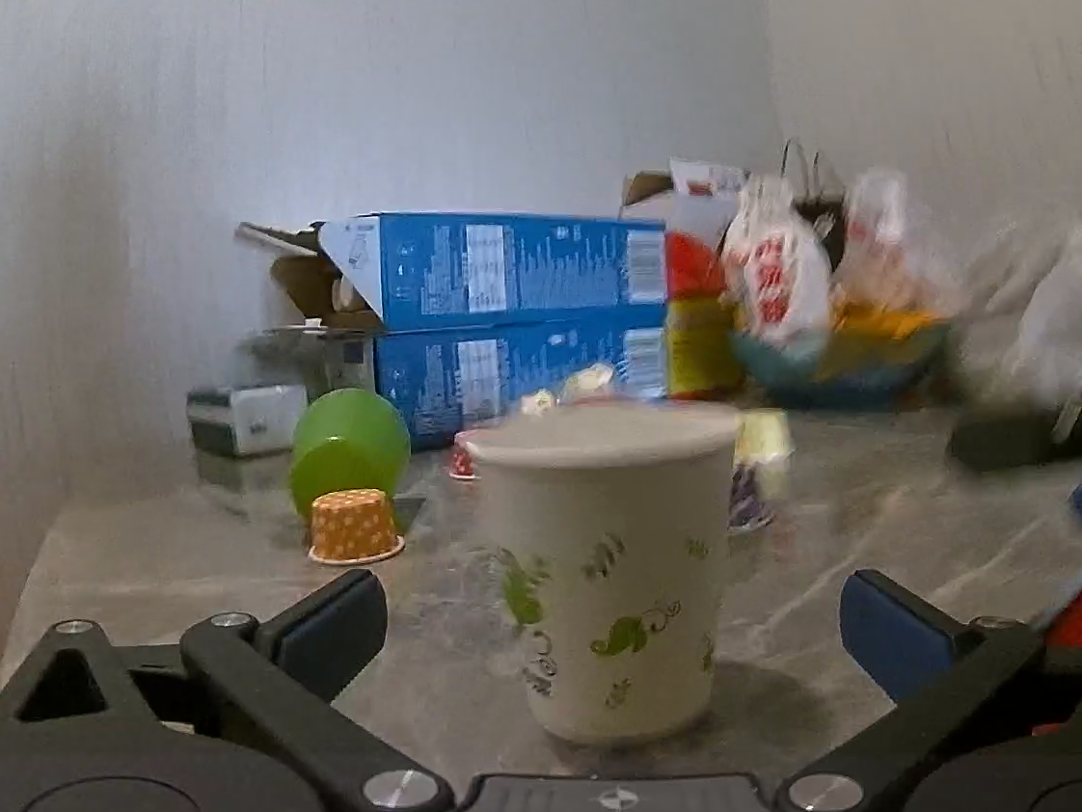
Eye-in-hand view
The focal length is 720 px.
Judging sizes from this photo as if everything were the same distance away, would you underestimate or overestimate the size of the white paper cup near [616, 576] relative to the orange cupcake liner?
overestimate
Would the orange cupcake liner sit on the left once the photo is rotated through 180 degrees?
no
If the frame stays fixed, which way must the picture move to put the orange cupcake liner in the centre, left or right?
right
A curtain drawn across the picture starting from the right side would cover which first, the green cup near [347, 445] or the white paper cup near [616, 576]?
the white paper cup
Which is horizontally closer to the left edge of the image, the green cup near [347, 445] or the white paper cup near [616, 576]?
the green cup
